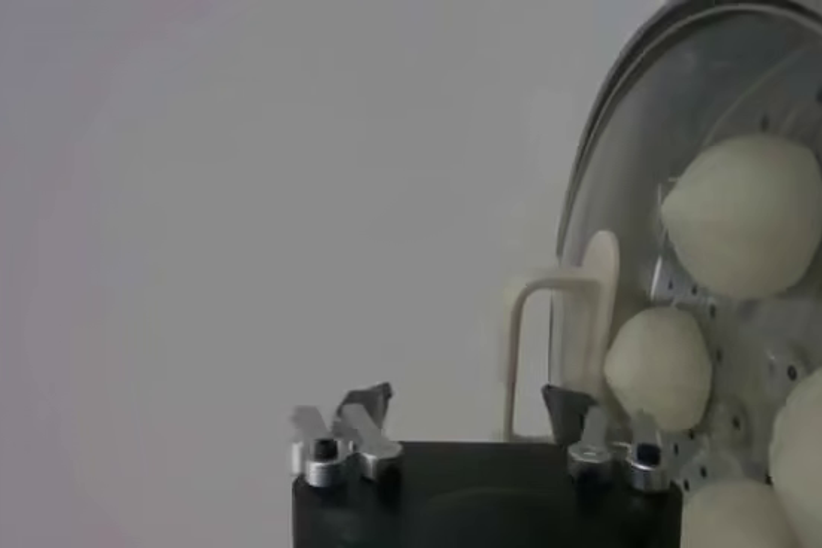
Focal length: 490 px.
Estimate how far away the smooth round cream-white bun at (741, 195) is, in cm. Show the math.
Real span ≈ 7.5 cm
Opposite edges: (719, 143), (782, 290)
Apparent span = √((782 - 719)² + (290 - 143)²) = 160 px
Depth = focal length · real span / apparent span = 490 · 7.5 / 160 = 23.0 cm
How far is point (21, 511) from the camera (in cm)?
50.3
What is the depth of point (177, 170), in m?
0.464
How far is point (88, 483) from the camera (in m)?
0.506
